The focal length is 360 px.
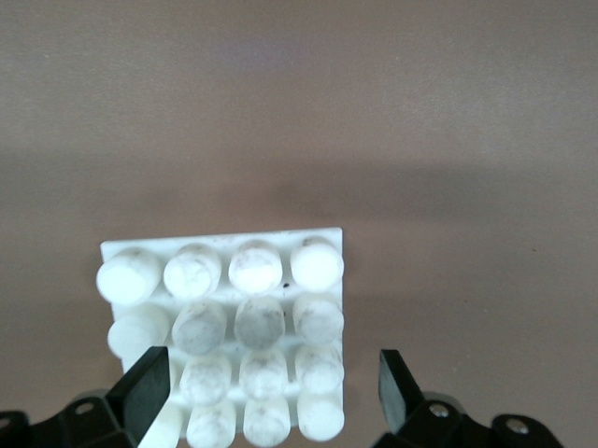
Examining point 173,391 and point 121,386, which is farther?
point 173,391

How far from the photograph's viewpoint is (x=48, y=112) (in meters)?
0.172

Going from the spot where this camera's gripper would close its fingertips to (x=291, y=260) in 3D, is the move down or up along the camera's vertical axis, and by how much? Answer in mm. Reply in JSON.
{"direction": "up", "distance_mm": 41}

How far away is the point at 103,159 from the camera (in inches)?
7.10

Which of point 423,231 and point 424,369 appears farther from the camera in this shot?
point 424,369

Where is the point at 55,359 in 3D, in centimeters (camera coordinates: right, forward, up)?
(-13.9, 20.2, -7.6)

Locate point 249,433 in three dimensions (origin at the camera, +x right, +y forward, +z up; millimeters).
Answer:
(-30, 207, -120)

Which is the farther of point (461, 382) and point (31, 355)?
point (461, 382)

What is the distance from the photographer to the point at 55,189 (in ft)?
0.594

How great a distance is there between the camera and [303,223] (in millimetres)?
201

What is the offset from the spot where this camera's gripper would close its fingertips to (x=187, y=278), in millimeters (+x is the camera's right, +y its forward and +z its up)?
(-45, 14, 34)

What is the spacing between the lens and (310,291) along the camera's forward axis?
191mm

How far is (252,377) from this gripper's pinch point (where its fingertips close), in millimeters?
44

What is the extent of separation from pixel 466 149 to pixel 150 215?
0.576 feet

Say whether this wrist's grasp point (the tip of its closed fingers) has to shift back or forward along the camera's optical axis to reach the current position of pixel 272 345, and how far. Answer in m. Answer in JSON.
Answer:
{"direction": "forward", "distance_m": 0.032}

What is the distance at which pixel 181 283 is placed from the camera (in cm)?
17.8

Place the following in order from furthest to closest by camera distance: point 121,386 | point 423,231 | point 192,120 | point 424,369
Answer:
point 424,369 → point 423,231 → point 192,120 → point 121,386

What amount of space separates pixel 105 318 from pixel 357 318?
145 millimetres

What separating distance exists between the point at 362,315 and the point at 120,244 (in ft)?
0.466

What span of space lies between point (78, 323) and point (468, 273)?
22.7 centimetres

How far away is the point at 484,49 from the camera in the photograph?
0.188 metres

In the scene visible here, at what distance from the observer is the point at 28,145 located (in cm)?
17.5

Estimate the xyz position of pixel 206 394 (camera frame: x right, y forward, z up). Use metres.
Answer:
(-0.052, 0.196, -0.092)

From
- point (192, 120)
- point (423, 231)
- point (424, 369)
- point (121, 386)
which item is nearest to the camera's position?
point (121, 386)

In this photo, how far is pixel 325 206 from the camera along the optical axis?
0.654 ft

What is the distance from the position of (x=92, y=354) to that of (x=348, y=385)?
0.507 ft

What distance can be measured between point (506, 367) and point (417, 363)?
0.063 m
